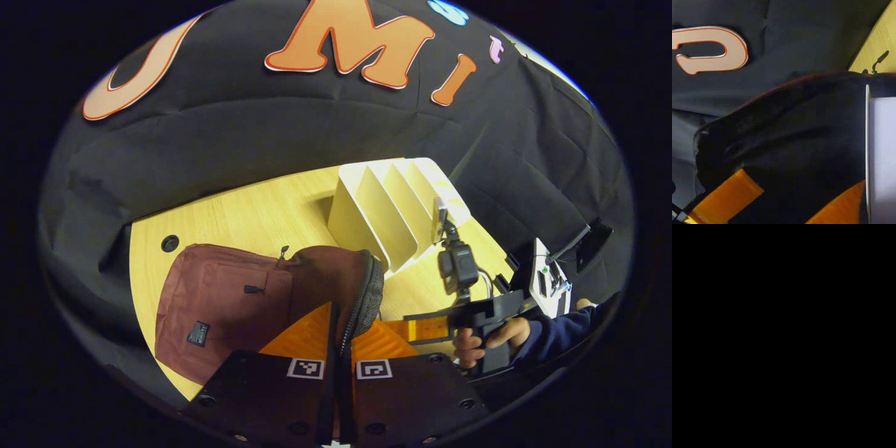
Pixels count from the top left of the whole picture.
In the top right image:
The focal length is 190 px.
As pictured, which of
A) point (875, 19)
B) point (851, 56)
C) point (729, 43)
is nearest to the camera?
point (875, 19)

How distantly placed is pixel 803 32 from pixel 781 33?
0.063m

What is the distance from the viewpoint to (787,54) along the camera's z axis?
58.5 centimetres

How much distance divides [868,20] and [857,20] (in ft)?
0.125

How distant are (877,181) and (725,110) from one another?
89.6 cm

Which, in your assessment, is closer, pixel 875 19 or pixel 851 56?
pixel 875 19

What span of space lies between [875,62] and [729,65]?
500 mm

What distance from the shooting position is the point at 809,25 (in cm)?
46.2

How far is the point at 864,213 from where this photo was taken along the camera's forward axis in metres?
0.089

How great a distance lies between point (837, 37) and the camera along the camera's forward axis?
49.9 centimetres

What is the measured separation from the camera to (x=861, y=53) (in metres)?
0.549

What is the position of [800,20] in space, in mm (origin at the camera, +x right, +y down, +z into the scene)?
(18, -263, 447)

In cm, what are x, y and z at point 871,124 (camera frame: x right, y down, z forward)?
(5.6, 0.9, 11.2)

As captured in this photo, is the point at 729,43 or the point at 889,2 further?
the point at 729,43

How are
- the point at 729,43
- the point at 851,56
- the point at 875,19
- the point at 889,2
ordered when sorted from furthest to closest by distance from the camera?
the point at 851,56 → the point at 729,43 → the point at 875,19 → the point at 889,2

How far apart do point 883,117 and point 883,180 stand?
0.048 m

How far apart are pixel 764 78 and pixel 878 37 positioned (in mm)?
457

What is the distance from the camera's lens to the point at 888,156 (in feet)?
0.337

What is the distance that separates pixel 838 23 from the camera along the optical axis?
449 mm

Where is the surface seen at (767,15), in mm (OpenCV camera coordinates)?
(-72, -264, 430)

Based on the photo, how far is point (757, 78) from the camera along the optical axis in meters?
0.747

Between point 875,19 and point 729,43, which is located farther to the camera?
point 729,43

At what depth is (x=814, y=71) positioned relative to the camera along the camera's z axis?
0.686 m
